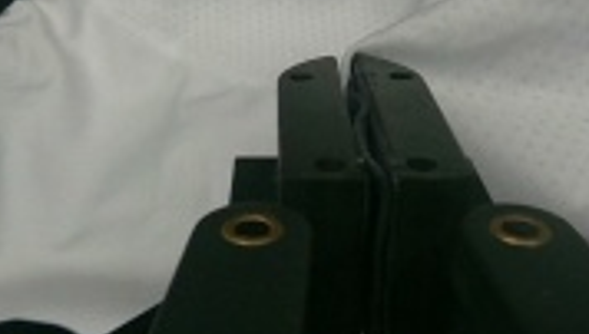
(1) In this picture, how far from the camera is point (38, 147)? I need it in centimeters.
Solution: 17.5 cm.
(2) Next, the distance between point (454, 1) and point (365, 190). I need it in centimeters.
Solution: 4.1 cm.
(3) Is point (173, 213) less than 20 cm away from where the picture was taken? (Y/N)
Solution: Y.
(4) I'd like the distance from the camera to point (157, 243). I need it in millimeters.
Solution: 158 mm.
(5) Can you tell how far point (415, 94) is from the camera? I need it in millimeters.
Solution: 99 mm.
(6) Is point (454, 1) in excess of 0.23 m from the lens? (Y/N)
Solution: N.
